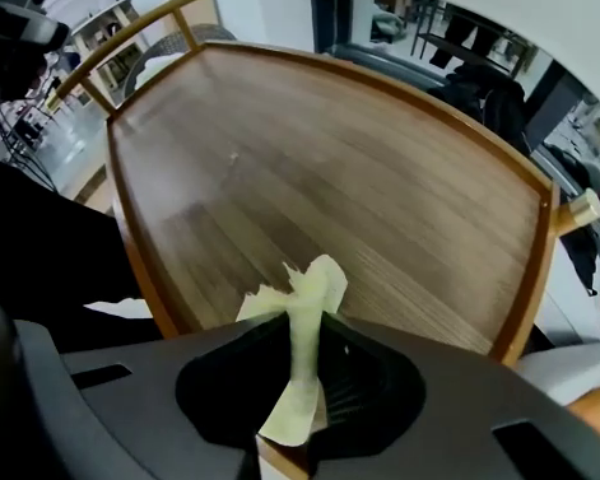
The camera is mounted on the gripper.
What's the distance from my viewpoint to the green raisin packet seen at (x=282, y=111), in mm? This photo doesn't show any green raisin packet.
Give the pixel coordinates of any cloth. (x=316, y=280)
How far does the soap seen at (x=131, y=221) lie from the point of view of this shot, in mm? This photo doesn't show any soap.
